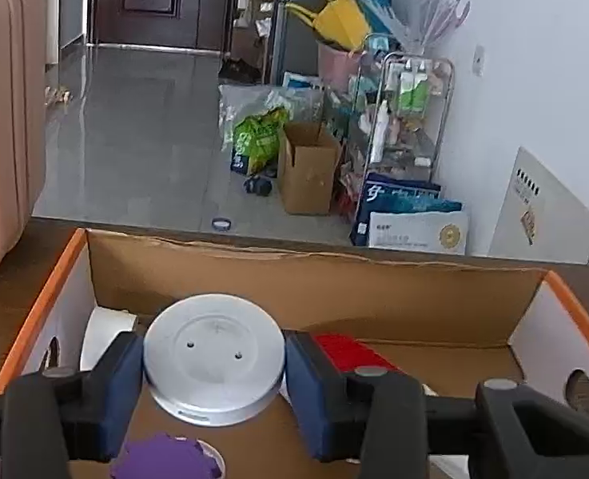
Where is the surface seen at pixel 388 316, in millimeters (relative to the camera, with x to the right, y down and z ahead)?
(66, 54, 415)

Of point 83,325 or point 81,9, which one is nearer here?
point 83,325

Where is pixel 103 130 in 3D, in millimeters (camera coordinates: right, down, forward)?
(-957, -546, 2869)

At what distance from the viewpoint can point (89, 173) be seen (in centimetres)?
243.3

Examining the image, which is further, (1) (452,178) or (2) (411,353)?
(1) (452,178)

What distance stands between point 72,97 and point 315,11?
1.540 m

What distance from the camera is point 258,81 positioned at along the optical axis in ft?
11.723

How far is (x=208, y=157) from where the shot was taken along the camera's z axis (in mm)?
2725

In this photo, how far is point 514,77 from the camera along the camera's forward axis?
4.953 ft

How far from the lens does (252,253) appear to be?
0.385 metres

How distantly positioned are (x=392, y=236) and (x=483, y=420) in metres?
1.599

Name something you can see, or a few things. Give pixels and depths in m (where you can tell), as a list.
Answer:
- round silver-grey disc (214, 361): 0.142 m
- open cardboard box (300, 260): 0.389 m
- purple ridged cap (169, 476): 0.258 m
- white tape roll (105, 336)

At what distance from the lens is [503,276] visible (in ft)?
1.331

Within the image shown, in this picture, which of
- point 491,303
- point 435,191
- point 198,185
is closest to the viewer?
point 491,303

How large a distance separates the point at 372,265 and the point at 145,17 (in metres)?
4.506

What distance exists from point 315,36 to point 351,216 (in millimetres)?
1062

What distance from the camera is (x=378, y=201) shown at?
1900mm

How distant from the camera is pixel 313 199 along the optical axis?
7.437 feet
